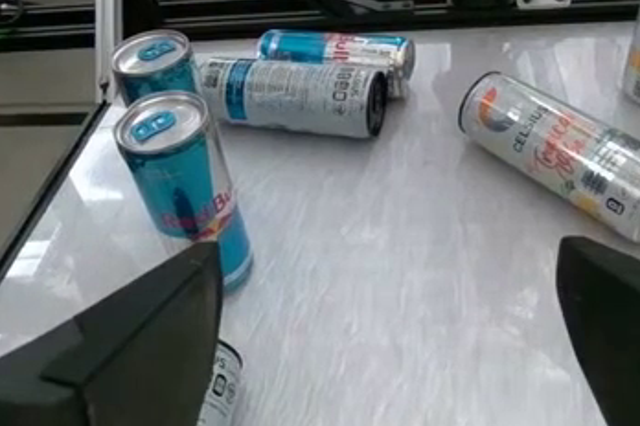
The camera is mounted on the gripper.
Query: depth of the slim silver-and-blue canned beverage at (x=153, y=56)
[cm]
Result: The slim silver-and-blue canned beverage at (x=153, y=56) is at a depth of 37.7 centimetres.
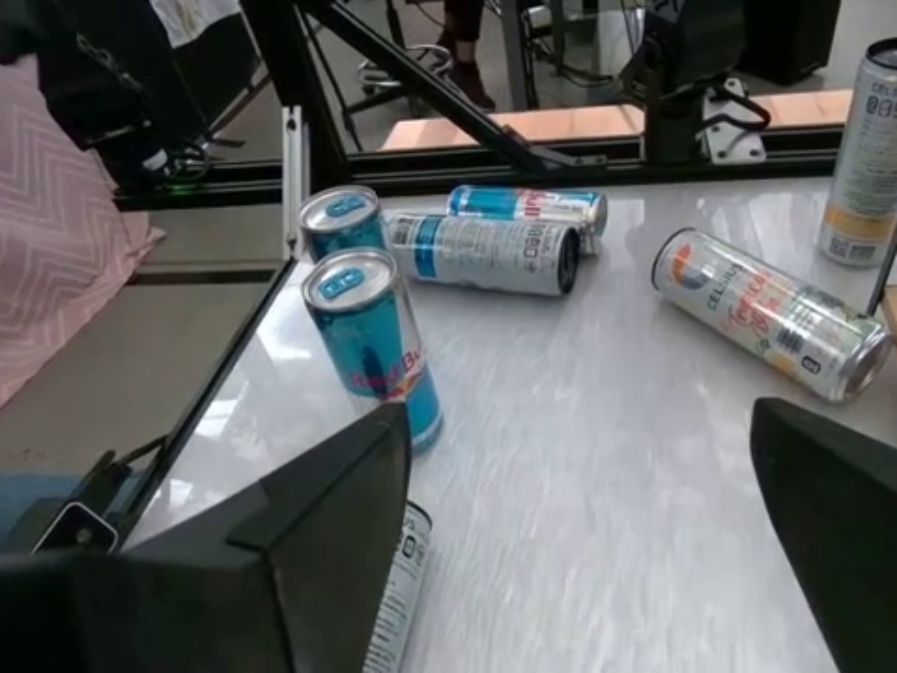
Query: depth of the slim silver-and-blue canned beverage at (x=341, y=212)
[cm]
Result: The slim silver-and-blue canned beverage at (x=341, y=212) is at a depth of 37.7 centimetres.
